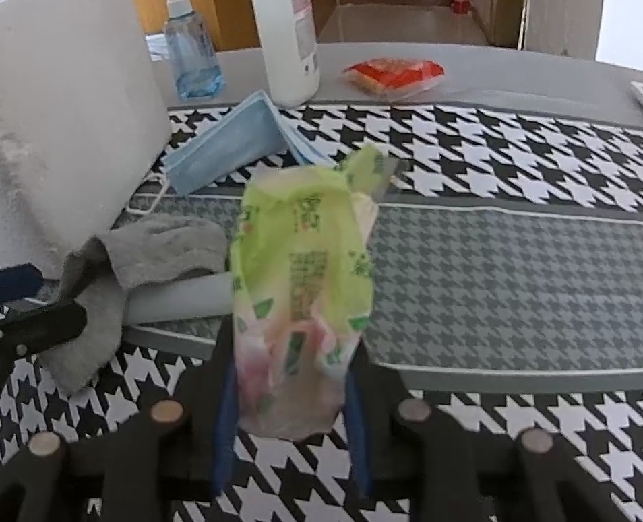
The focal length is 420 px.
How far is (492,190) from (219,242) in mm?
167

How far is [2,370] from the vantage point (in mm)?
114

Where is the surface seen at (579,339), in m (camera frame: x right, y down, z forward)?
(0.122, 0.039, 0.166)

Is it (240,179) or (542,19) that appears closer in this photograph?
(240,179)

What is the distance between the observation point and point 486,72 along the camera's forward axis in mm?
360

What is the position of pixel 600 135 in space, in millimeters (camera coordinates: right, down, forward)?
(236, -98, 275)

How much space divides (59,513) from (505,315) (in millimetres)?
186

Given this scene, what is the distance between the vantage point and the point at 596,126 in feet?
0.932

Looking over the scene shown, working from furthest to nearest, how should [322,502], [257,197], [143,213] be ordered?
[143,213] > [322,502] > [257,197]

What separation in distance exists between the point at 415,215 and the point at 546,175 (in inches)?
4.14

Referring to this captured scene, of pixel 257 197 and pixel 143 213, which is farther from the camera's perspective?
pixel 143 213

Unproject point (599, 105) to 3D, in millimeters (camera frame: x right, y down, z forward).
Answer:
(269, -140, 308)

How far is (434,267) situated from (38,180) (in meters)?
0.211

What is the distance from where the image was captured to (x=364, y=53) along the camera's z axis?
410mm

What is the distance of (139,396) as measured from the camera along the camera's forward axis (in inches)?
6.66

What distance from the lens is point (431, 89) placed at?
1.100 ft

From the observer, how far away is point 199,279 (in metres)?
0.198

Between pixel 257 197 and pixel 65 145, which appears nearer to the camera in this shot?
pixel 257 197

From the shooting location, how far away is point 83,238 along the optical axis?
216mm

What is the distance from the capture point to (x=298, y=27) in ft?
0.945

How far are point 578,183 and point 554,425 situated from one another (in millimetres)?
171

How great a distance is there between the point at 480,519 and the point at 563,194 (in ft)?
0.773

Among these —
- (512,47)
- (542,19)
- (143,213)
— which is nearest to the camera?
(143,213)
